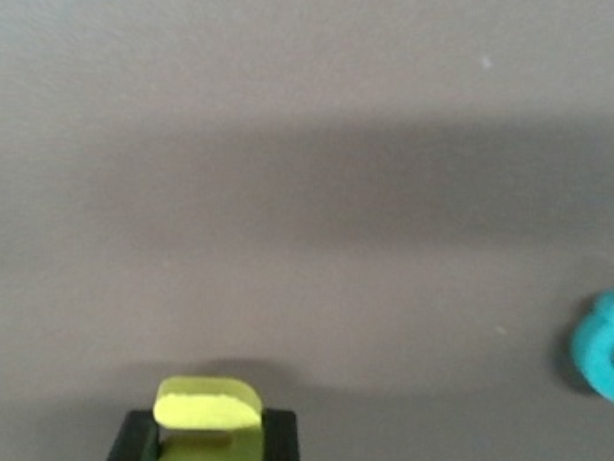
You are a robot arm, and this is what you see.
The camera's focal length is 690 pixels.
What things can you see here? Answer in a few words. A yellow-and-black gripper part, a turquoise object, a grey surface
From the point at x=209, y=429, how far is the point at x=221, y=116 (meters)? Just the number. 0.07
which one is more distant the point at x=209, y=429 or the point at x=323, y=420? point at x=323, y=420
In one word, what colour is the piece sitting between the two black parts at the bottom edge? Yellow
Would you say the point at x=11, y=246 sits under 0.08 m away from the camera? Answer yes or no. No
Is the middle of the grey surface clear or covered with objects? The middle of the grey surface is clear, with only shadows across it.
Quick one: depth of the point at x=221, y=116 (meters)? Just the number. 0.16
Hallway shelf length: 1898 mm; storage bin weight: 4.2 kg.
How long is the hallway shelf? The hallway shelf is 1898 mm long.
